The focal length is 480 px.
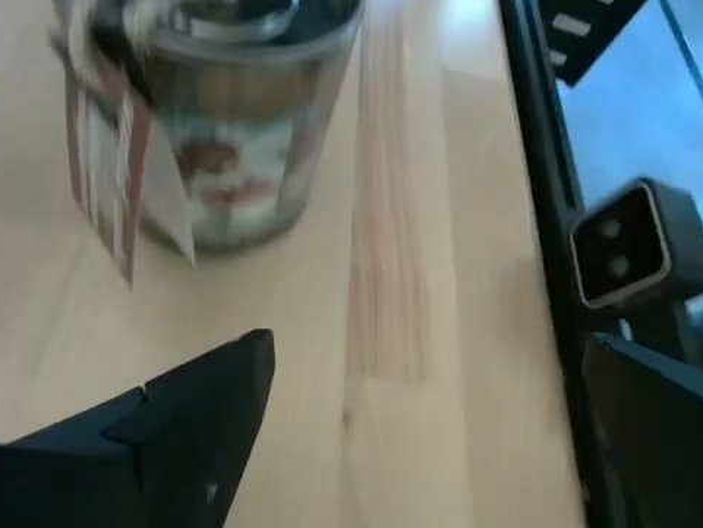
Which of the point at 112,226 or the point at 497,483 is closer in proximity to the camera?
the point at 112,226

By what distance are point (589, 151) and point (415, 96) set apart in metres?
1.58

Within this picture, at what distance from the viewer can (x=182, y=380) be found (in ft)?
0.26

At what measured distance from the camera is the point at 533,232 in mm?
231

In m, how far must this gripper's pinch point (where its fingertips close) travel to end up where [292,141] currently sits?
0.07

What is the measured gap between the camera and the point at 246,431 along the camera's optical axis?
9.3cm

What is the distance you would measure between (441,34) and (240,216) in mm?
198

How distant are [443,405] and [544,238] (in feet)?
0.35

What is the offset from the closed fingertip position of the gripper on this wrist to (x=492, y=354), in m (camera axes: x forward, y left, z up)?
(0.084, -0.041, -0.017)

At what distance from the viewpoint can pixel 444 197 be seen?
8.85 inches

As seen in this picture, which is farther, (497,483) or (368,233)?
(368,233)

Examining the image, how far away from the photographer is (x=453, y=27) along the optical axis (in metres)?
0.29

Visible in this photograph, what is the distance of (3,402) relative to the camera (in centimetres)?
14.3

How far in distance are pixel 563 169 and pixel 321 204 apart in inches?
5.54

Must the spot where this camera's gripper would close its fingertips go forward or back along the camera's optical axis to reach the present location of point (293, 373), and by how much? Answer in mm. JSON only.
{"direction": "forward", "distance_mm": 60}

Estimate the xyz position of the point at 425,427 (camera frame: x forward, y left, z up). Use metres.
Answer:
(0.171, -0.027, -0.060)

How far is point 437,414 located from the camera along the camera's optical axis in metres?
0.17

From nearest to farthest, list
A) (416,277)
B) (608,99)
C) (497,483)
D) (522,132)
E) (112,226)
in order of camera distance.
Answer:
1. (112,226)
2. (497,483)
3. (416,277)
4. (522,132)
5. (608,99)

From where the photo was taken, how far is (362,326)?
18.3cm

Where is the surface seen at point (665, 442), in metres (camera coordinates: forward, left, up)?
(0.076, -0.053, -0.030)

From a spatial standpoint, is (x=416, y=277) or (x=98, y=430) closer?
(x=98, y=430)

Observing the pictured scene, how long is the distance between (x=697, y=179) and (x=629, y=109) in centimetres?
37.3

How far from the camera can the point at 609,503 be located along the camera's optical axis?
172 millimetres

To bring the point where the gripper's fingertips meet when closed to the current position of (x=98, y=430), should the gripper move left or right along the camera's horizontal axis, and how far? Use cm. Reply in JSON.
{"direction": "left", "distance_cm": 5.0}

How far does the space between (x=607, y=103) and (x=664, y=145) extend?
0.27 metres

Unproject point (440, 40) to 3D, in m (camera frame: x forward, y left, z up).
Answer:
(0.282, -0.054, 0.134)

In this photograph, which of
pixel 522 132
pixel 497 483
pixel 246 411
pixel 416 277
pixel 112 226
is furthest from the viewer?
pixel 522 132
